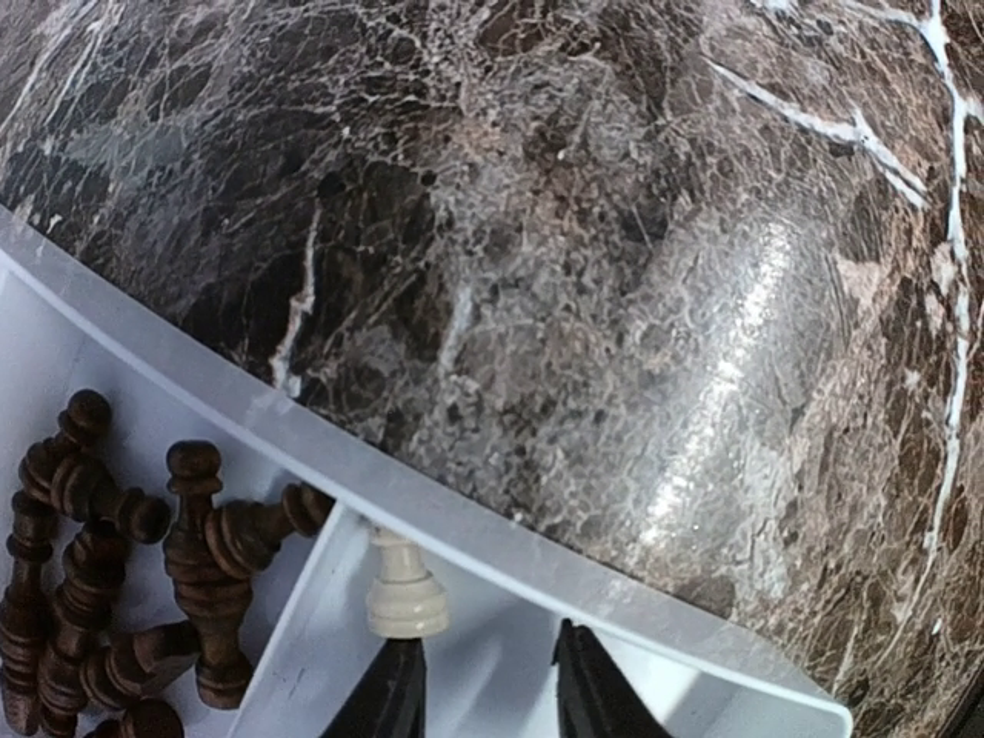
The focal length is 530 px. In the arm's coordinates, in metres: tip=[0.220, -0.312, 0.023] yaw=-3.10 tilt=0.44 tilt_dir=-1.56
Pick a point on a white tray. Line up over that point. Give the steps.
White tray: at (698, 698)
Where the gripper would land: (490, 628)
Offset right in the image: about 0.050 m
Offset up in the image: about -0.025 m
Image right, in the arm's axes = (cos(yaw), sin(yaw)) = (cos(-3.10), sin(-3.10)) = (-0.999, -0.042)
Image up, in the arm's axes = (-sin(yaw), cos(yaw)) = (0.042, -0.999)
Move = offset right * image right + offset up * image up = 0.050 * (-0.999, -0.042) + (-0.025) * (0.042, -0.999) = (-0.051, 0.023) m
Goal = tip + move = (0.220, -0.312) + (-0.051, 0.023) = (0.169, -0.289) m
Length of the move = sqrt((-0.051)^2 + 0.023^2) = 0.056 m
Already lined up (within 0.02 m)? 0.056 >= 0.02, so no
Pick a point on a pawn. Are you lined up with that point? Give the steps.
Pawn: at (243, 531)
Where the gripper would land: (490, 628)
Offset right in the image: about -0.047 m
Offset up in the image: about 0.024 m
Image right, in the arm's axes = (cos(yaw), sin(yaw)) = (cos(-3.10), sin(-3.10)) = (-0.999, -0.042)
Image up, in the arm's axes = (-sin(yaw), cos(yaw)) = (0.042, -0.999)
Move = offset right * image right + offset up * image up = -0.047 * (-0.999, -0.042) + 0.024 * (0.042, -0.999) = (0.048, -0.022) m
Goal = tip + move = (0.220, -0.312) + (0.048, -0.022) = (0.268, -0.334) m
Length of the move = sqrt(0.048^2 + (-0.022)^2) = 0.053 m
Lined up (within 0.02 m)? 0.053 >= 0.02, so no
